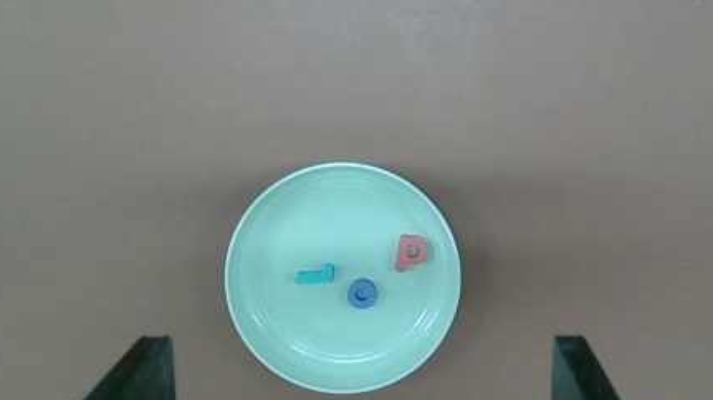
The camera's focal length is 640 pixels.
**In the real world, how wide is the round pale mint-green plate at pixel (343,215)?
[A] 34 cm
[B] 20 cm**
B

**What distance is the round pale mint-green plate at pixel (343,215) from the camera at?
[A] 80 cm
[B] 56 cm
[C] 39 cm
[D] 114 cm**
B

